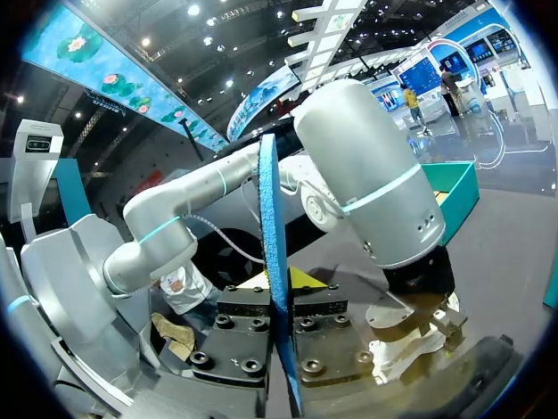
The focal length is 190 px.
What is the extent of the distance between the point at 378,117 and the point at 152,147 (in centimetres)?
808.7

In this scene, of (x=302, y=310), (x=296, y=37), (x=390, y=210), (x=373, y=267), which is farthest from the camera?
(x=296, y=37)

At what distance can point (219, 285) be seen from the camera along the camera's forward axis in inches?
106.86

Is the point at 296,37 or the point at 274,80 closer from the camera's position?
the point at 296,37

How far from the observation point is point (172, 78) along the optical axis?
13.186ft

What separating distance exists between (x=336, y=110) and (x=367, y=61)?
952.5cm

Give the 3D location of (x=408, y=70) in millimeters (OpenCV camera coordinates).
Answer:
(4940, -5205, 4418)

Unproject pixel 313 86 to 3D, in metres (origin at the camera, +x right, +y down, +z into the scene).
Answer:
(1.431, -5.176, 6.642)

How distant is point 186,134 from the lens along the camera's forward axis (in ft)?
20.925

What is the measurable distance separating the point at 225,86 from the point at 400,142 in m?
7.329

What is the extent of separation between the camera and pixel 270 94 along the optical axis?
6229 millimetres

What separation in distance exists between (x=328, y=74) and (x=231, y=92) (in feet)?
13.573

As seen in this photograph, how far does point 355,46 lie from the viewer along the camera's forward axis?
5407 millimetres

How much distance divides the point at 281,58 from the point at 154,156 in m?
6.168

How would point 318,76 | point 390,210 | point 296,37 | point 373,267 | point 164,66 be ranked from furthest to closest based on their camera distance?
point 318,76, point 296,37, point 164,66, point 373,267, point 390,210

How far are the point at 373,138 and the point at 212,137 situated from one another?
25.758 ft

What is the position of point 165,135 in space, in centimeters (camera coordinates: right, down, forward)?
(-455.9, -290.5, 613.7)

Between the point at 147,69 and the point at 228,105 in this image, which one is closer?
the point at 147,69

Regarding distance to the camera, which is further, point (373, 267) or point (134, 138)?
point (134, 138)

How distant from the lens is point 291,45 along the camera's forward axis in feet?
16.159

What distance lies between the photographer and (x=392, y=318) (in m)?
0.335

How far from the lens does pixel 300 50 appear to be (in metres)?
5.332

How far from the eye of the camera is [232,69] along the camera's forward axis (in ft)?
16.499
